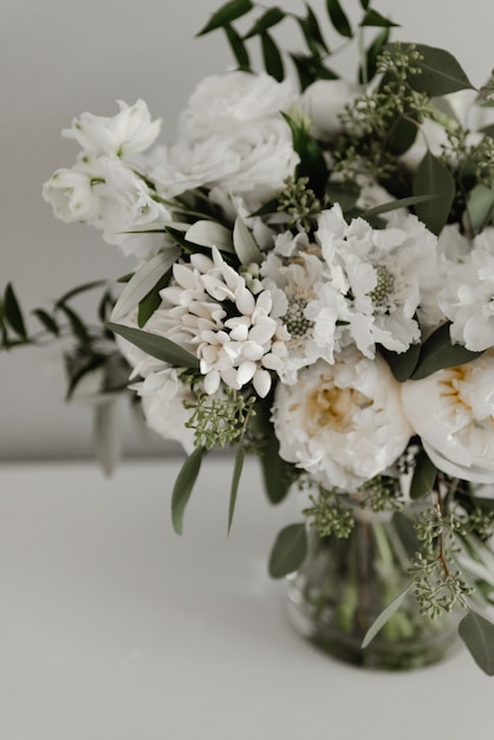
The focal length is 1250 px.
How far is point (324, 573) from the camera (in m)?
0.953
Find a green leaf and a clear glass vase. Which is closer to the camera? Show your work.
Green leaf: pixel (156, 346), depth ≈ 72.1 cm
Clear glass vase: pixel (363, 597), depth ≈ 93.8 cm
Depths: 72.1 < 93.8
Closer to the camera: green leaf
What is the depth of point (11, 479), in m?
1.143
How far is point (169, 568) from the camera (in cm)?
103.3
